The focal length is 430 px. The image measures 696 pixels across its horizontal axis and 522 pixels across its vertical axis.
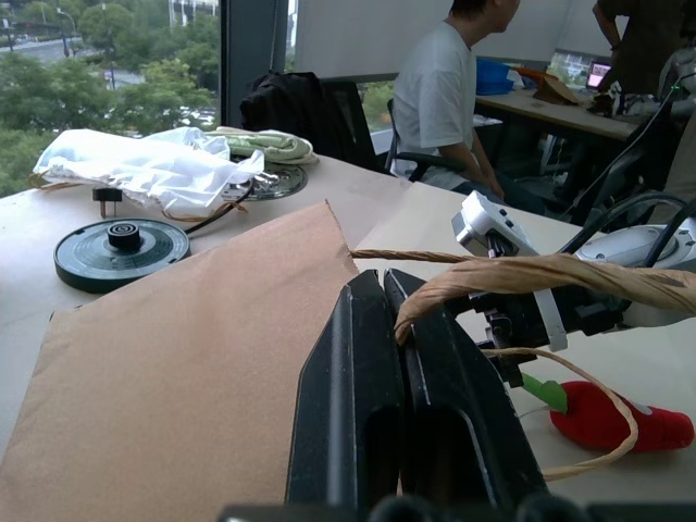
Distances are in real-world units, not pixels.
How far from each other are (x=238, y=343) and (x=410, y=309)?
0.086 metres

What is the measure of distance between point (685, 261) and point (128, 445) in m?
0.299

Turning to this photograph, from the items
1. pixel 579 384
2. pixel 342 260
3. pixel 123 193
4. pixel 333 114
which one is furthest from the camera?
pixel 333 114

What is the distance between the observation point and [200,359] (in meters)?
0.144

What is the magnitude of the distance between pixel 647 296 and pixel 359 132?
101.8 cm

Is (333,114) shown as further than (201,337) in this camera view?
Yes

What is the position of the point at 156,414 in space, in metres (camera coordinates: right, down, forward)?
(-0.064, 0.050, 0.141)

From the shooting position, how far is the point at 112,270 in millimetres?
382

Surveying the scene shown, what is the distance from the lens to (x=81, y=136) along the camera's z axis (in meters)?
0.547

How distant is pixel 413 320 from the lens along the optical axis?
6.8 cm

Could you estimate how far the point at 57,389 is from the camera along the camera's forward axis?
16.9 centimetres

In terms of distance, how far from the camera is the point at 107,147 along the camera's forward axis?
1.744 ft

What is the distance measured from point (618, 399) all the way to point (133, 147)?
0.565 m

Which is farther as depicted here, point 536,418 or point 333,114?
point 333,114

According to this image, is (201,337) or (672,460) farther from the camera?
(672,460)

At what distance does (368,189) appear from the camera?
25.81 inches

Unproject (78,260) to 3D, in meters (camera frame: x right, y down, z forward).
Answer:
(-0.248, -0.004, 0.389)

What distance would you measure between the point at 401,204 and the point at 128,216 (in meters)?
0.360

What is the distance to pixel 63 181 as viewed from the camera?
52.8cm

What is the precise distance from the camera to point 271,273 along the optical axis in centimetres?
14.9

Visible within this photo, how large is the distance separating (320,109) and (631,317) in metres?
0.814

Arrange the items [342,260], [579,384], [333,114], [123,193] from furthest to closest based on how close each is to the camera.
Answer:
1. [333,114]
2. [123,193]
3. [579,384]
4. [342,260]

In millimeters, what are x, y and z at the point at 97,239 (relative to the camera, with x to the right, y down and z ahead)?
(-253, -26, 427)
